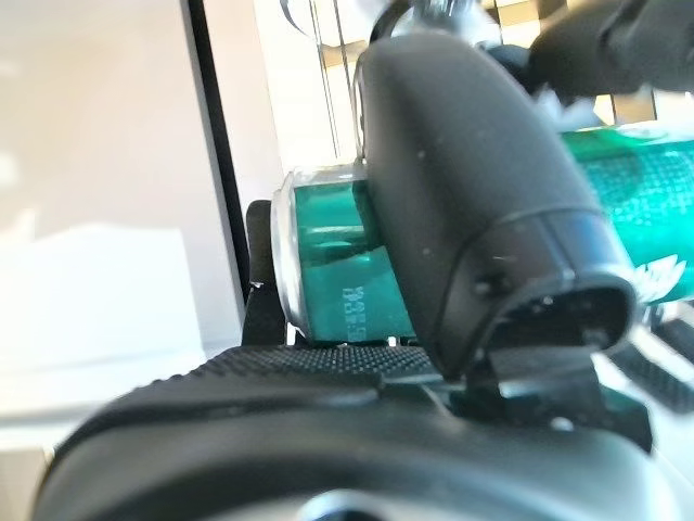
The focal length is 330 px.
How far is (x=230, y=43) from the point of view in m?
0.251

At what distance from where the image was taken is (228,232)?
0.276m

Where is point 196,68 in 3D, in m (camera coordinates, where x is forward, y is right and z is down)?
(0.266, -0.117, -0.149)

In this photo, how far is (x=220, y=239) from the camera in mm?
277

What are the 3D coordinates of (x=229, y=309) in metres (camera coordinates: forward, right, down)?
(0.283, -0.097, 0.047)

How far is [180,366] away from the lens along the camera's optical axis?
0.289m

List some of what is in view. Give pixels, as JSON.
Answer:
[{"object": "can", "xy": [325, 282]}]

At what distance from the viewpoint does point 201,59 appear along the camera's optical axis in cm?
26.0

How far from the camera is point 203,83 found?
0.263 meters

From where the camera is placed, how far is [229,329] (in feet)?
0.932

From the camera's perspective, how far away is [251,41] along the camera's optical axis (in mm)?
248
